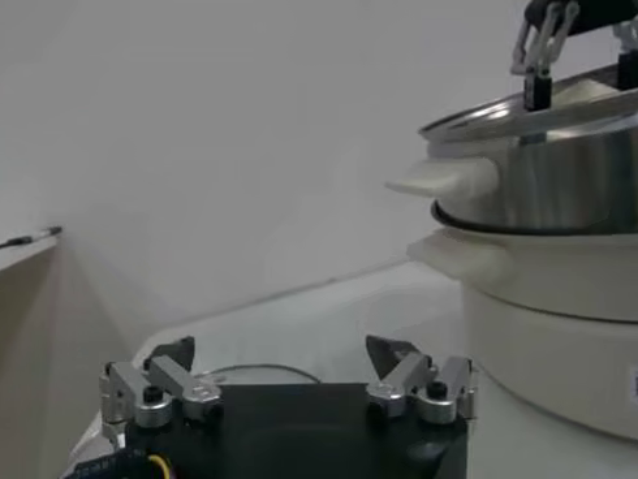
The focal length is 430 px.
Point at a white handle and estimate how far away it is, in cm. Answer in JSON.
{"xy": [461, 178], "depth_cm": 26.9}
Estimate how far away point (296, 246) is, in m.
0.698
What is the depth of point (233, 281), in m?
0.718
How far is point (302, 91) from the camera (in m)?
0.636
